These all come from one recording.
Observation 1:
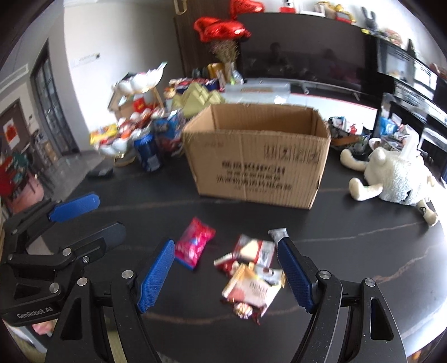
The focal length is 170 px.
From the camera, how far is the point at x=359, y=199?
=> 285 mm, roughly.
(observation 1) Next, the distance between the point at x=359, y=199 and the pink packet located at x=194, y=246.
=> Straight line: 339 mm.
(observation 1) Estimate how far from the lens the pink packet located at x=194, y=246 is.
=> Approximately 255 mm.
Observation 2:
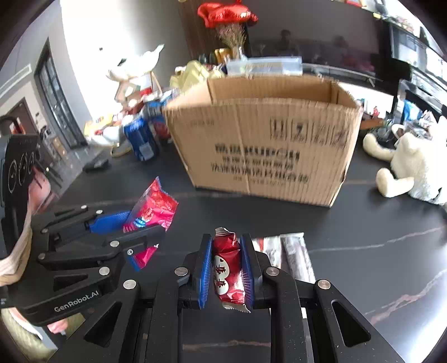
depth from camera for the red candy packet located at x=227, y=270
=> Close to 103 mm.
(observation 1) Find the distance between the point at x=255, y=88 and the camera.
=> Close to 444 mm.
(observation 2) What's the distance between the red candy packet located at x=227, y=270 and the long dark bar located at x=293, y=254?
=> ~106 mm
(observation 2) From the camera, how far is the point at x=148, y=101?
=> Somewhere near 342 mm.
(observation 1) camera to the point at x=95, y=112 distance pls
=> That's 1565 mm.
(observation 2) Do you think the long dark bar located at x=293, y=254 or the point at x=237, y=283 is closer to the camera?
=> The closer one is the point at x=237, y=283.
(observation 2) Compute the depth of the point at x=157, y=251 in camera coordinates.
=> Its depth is about 228 mm.
